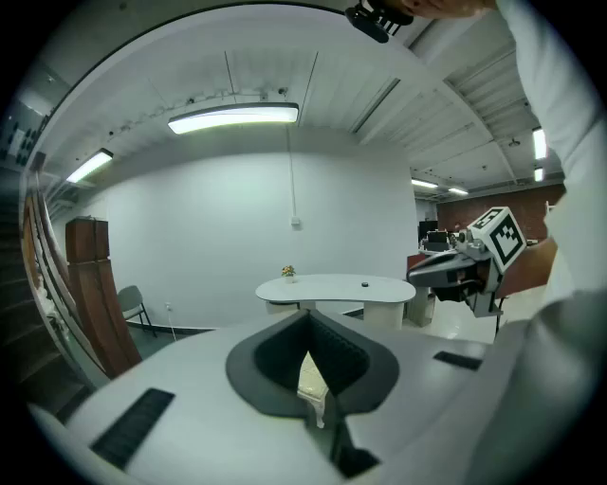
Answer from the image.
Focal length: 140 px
the point at (308, 331) depth (from camera) (m) = 0.1
farther from camera (the point at (353, 322) vs the point at (368, 246)) = point at (368, 246)
3D distance between the point at (368, 246) and the point at (222, 185) (m) = 1.7
measured depth of the point at (332, 169) (m) = 1.5
viewer distance to the point at (245, 278) (m) = 1.3
viewer distance to the point at (222, 185) (m) = 1.3
the point at (248, 194) observed depth (m) = 1.3
the point at (353, 322)–the point at (332, 169) distance (m) = 1.7
